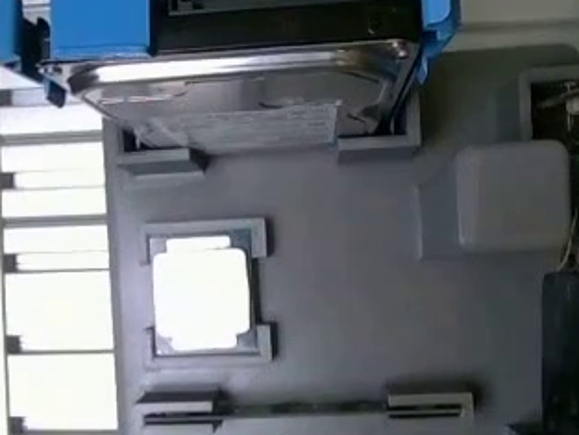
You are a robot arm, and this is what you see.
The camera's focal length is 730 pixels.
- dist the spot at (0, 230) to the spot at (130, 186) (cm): 7.2
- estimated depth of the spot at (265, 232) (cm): 31.9
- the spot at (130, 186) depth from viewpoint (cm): 33.4
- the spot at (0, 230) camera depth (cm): 34.8
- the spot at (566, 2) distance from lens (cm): 33.9
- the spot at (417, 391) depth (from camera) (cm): 32.1
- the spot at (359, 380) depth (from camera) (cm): 32.3
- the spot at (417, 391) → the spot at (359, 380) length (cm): 2.6
